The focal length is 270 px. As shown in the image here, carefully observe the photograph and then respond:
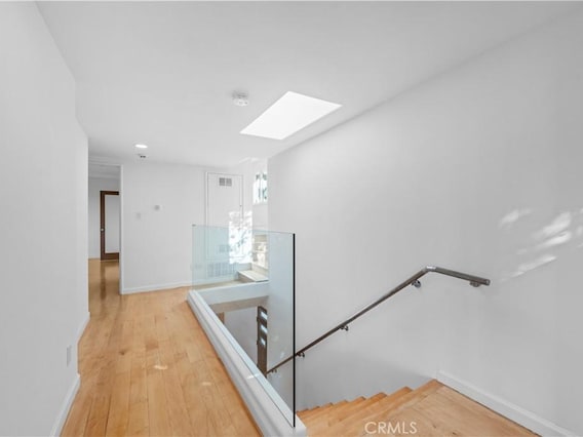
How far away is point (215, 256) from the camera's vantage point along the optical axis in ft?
11.3

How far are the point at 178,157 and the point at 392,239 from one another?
386cm

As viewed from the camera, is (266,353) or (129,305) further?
(129,305)

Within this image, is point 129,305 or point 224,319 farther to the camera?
point 129,305

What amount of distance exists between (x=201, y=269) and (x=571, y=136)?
393cm

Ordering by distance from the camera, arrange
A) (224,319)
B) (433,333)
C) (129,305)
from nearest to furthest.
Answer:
1. (433,333)
2. (224,319)
3. (129,305)

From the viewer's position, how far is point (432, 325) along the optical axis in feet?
6.71

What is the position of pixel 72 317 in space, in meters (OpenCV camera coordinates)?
(-1.63, 0.74, 2.07)

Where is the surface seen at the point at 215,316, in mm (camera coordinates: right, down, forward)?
(-880, 1134, 3190)

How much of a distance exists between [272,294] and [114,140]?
3.08 metres

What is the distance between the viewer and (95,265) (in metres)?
7.73

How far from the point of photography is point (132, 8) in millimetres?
1401

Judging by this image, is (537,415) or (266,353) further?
(266,353)

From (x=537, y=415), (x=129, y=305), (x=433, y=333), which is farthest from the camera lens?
(x=129, y=305)

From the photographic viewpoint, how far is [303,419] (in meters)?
2.30

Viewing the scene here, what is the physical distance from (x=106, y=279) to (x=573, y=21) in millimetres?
7558

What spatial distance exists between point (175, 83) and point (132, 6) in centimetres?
76

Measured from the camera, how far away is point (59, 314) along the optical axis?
5.60 ft

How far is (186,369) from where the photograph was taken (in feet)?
7.94

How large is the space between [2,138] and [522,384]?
9.20 feet

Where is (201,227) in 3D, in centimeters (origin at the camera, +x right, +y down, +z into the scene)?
(-129, 13, 398)

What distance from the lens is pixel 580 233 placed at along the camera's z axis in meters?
1.38

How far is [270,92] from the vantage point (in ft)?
7.46
